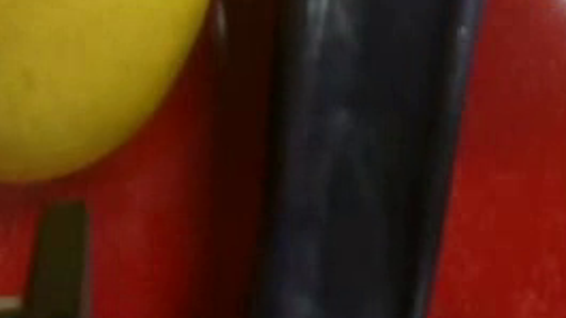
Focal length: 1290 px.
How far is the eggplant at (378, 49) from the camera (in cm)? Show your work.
Physical size ≈ 3.2 cm
Endpoints: (281, 40), (471, 59)
Apparent size = sqrt((471 - 281)^2 + (59 - 40)^2) = 191 px
Depth = focal length * physical size / apparent size = 1290 * 3.2 / 191 = 21.6 cm
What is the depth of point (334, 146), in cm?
22.0
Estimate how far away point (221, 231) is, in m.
0.253
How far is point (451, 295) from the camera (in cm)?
24.6
